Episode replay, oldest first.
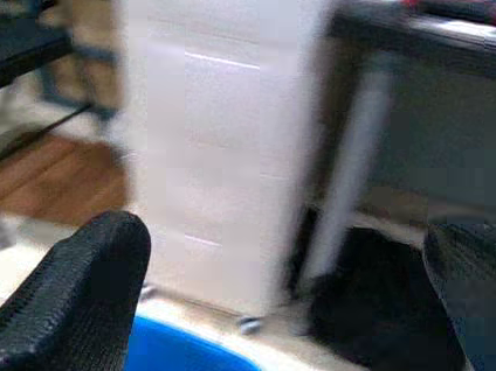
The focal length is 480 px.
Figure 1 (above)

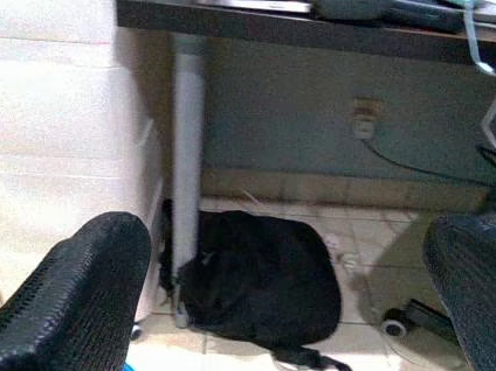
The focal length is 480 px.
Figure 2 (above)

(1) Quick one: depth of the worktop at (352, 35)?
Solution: Maybe 56.0 cm.
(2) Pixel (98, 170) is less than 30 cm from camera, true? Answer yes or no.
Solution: No
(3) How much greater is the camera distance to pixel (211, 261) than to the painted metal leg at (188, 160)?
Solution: Roughly 18.9 cm.
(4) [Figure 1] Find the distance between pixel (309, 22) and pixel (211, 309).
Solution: I'd say 62.2 cm.
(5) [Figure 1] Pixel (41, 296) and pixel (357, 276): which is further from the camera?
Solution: Pixel (357, 276) is the farther one.
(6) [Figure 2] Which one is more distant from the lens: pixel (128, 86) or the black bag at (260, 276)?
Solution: That would be the black bag at (260, 276).
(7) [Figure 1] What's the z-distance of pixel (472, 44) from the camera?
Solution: 50.3 cm.
